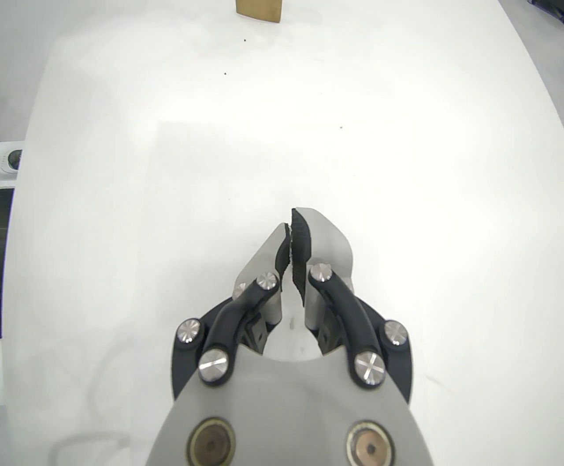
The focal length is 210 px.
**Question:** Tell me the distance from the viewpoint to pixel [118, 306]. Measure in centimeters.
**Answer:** It's 12.8 cm away.

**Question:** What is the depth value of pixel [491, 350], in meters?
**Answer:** The depth is 0.155 m.

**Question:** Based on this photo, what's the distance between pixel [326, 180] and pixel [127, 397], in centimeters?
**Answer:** Estimated: 19.9 cm.

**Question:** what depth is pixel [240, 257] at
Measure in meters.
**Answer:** About 0.146 m from the camera.

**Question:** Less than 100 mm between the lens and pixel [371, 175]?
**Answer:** no

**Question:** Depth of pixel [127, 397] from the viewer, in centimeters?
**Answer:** 11.5 cm.

